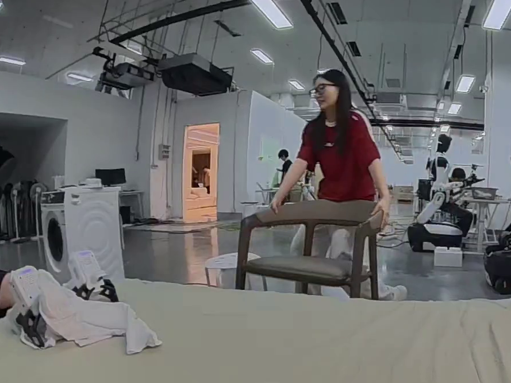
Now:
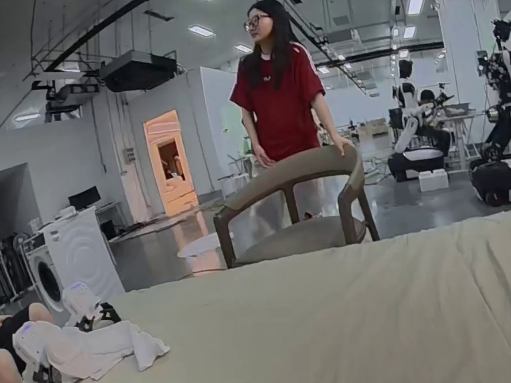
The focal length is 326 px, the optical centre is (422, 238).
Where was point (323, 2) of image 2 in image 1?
[381, 61]
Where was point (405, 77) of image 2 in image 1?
[441, 152]
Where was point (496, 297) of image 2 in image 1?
[490, 375]
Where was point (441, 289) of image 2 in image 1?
[438, 358]
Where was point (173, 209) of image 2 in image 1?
[191, 218]
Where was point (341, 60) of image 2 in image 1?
[384, 121]
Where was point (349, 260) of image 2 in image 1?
[356, 311]
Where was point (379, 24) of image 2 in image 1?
[427, 95]
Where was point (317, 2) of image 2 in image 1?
[375, 59]
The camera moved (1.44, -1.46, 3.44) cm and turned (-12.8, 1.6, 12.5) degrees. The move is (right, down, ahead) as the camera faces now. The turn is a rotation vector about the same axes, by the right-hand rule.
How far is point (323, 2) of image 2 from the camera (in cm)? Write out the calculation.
Same point in image 1: (381, 61)
Lens distortion: too large to triangulate
Estimated depth ≈ 594.1 cm
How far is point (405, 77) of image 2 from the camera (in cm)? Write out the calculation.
Same point in image 1: (441, 152)
Lens distortion: too large to triangulate
Estimated depth ≈ 375.9 cm
